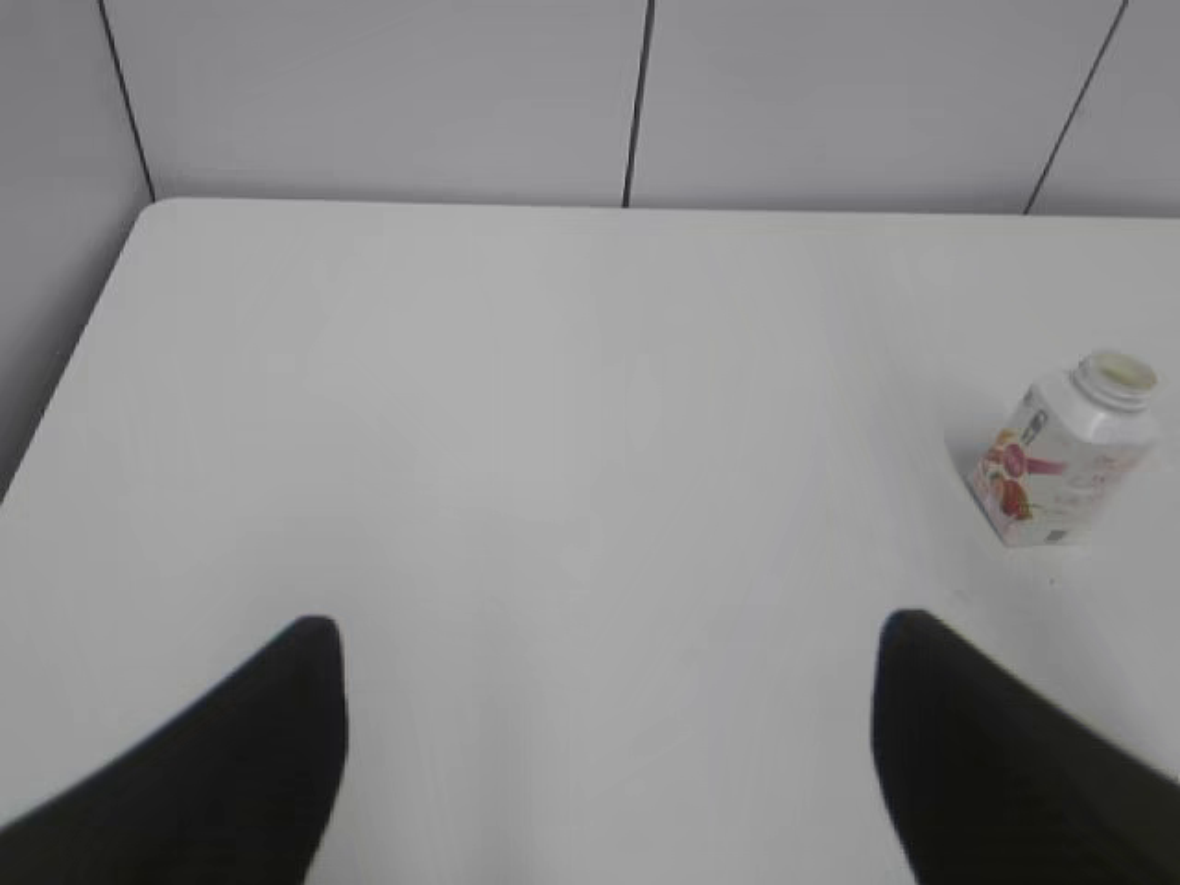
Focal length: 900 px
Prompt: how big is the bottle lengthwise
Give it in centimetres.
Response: 12.5 cm.

